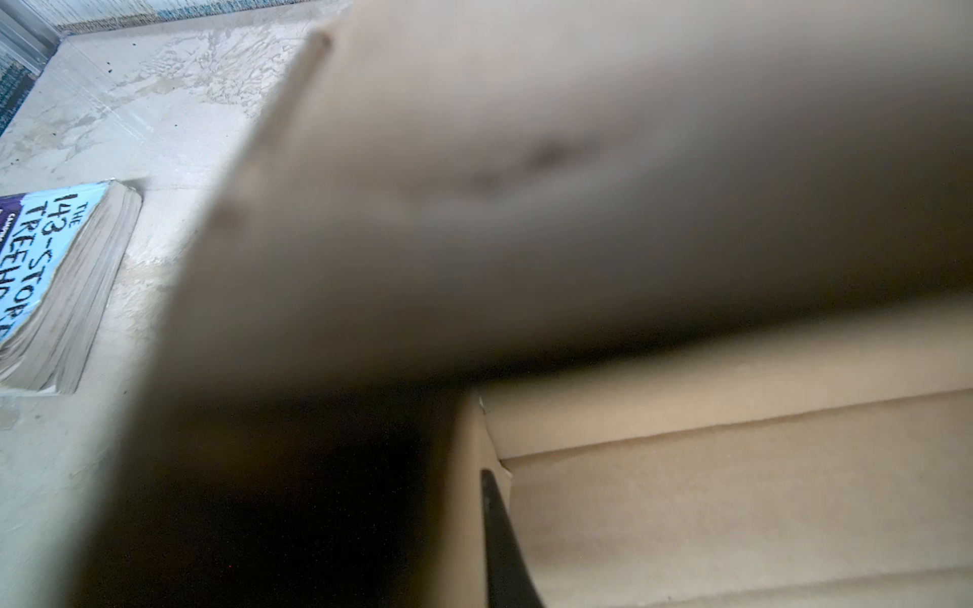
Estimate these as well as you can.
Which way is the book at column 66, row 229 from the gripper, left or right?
left
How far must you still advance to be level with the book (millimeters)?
149
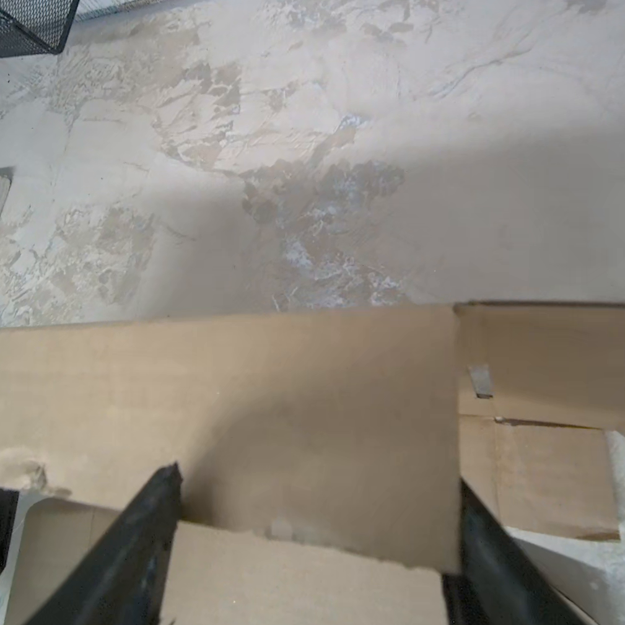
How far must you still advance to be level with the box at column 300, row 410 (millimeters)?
11
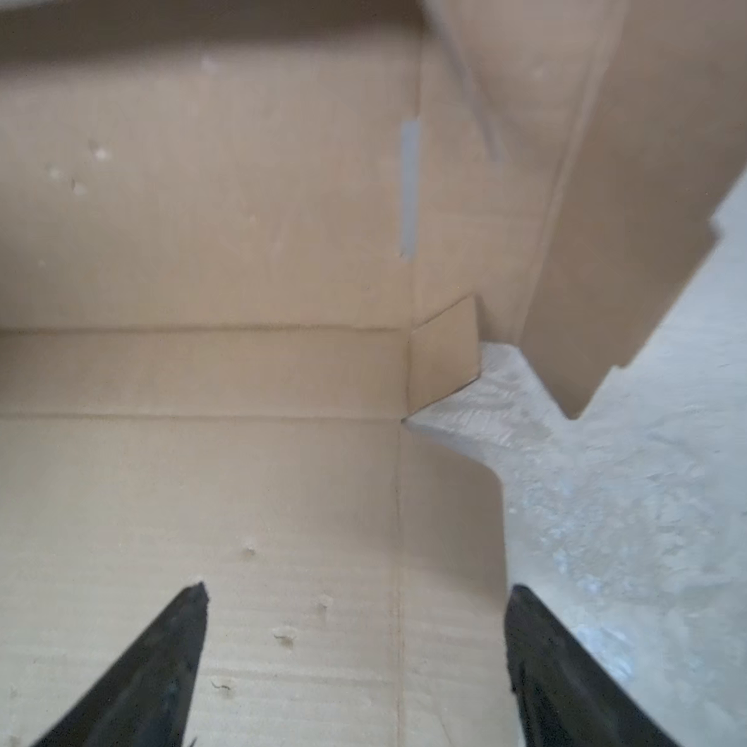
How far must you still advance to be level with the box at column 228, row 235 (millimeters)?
144
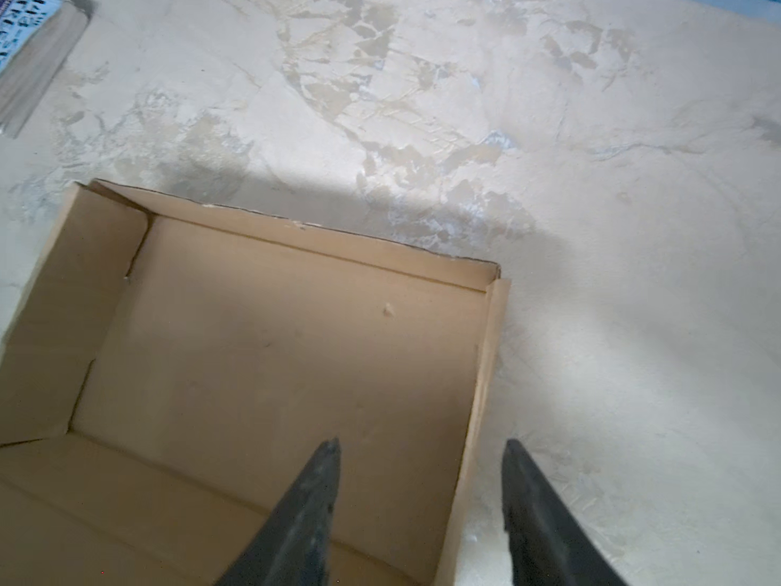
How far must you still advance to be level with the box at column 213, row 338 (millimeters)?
143
